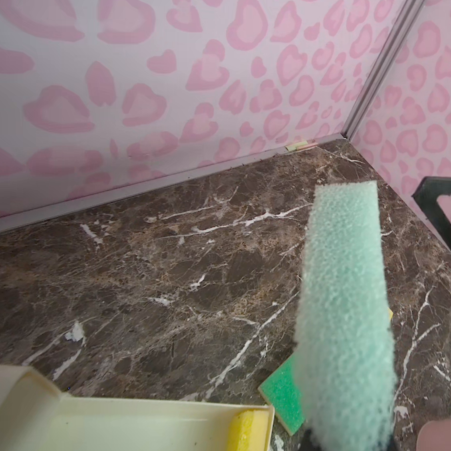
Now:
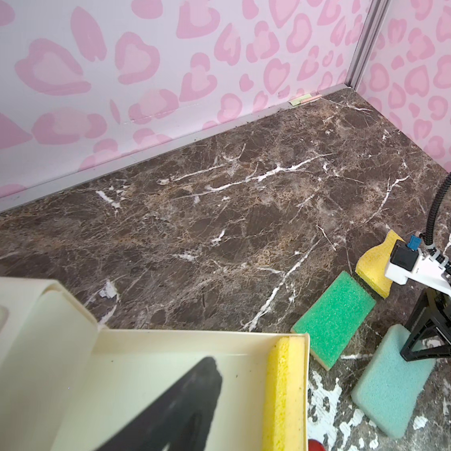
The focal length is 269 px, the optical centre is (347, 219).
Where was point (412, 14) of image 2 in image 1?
[407, 84]
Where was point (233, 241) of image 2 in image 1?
[212, 287]
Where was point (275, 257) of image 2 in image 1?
[252, 307]
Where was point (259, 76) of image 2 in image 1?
[259, 124]
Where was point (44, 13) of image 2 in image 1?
[63, 65]
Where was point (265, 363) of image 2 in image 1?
[226, 432]
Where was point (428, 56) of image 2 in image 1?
[418, 123]
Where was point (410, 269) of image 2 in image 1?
moved
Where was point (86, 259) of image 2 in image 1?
[57, 297]
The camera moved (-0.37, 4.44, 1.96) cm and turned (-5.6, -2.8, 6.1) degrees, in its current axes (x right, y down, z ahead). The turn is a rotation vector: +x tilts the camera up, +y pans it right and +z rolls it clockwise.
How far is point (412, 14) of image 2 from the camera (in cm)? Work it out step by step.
In image 1: (407, 84)
Lens distortion: small, but non-square pixels can throw off triangulation
Depth ≈ 64.5 cm
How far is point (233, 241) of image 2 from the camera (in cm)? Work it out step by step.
In image 1: (212, 287)
Lens distortion: small, but non-square pixels can throw off triangulation
Depth ≈ 39.7 cm
